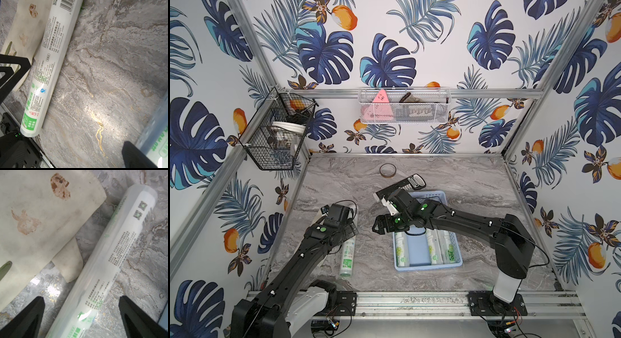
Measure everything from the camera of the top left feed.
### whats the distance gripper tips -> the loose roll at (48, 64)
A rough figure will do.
Approximately 0.15 m.

